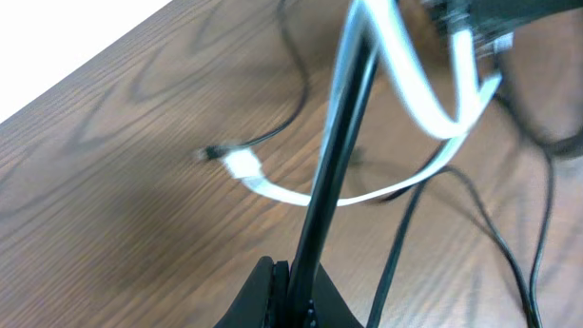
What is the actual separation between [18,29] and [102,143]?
0.503ft

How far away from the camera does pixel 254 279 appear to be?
76mm

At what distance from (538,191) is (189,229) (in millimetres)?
370

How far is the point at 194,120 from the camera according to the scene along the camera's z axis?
0.37 m

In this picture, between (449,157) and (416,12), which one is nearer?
(449,157)

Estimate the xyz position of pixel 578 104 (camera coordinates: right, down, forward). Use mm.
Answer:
(352, -73, 377)

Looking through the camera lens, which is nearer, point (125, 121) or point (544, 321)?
point (544, 321)

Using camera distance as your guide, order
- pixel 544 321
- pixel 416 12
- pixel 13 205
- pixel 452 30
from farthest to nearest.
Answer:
pixel 416 12
pixel 13 205
pixel 544 321
pixel 452 30

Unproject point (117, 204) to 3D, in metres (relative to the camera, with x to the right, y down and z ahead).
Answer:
(-0.186, 0.044, 0.327)

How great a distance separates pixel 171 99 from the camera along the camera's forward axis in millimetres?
388

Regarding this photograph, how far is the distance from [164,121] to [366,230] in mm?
267

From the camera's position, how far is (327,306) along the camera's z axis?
6.3 centimetres

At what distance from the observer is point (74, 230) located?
31.5 centimetres

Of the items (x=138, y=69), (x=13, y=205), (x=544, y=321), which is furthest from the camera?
(x=138, y=69)

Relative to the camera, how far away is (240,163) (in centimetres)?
34.7

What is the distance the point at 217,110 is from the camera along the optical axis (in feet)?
1.25

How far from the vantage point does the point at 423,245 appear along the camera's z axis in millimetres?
305

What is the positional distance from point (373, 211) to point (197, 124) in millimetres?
227

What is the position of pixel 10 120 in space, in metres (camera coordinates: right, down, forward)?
(-0.349, -0.054, 0.378)

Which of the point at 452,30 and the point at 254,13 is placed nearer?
the point at 452,30

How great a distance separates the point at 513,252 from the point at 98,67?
538mm

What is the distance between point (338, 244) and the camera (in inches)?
12.06

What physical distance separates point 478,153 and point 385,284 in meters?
0.19
